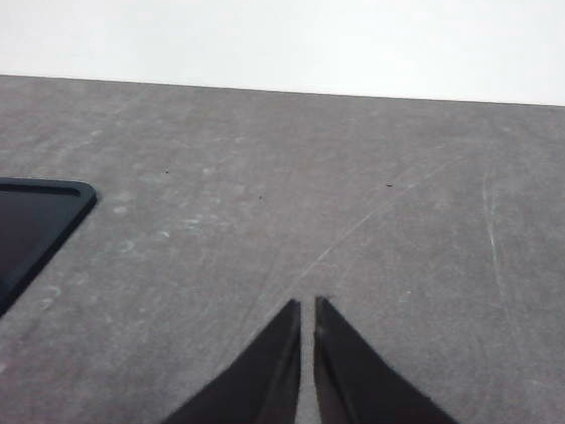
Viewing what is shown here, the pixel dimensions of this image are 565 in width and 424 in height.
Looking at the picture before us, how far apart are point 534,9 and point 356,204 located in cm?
42.2

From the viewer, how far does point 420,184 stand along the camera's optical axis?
45.9 centimetres

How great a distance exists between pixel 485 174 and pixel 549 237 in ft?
0.386

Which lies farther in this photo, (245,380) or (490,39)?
(490,39)

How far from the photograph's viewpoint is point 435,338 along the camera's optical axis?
28.6 centimetres

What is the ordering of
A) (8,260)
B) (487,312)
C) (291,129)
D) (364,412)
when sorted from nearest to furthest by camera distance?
1. (364,412)
2. (487,312)
3. (8,260)
4. (291,129)

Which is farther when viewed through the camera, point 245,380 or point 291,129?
point 291,129

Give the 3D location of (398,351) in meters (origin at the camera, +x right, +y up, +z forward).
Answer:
(0.071, -0.085, 0.276)

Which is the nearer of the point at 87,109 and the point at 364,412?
the point at 364,412

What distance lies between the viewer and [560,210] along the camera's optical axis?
0.419 metres

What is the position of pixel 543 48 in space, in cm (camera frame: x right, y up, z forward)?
(36.9, 23.1, 62.5)

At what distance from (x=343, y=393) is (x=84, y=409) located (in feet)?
0.698

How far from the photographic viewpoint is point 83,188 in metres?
0.422

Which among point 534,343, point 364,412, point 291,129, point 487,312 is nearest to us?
point 364,412

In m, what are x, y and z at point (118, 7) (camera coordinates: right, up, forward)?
(-0.233, 0.291, 0.660)

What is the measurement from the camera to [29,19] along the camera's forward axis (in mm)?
683

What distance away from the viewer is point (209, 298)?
1.031ft

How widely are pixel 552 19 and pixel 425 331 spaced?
540 mm

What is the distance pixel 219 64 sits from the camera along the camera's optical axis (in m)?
0.688

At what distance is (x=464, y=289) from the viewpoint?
1.064 ft

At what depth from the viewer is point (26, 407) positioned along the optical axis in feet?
0.803

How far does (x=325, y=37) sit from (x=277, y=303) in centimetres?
46.6

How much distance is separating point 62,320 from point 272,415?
0.261 m
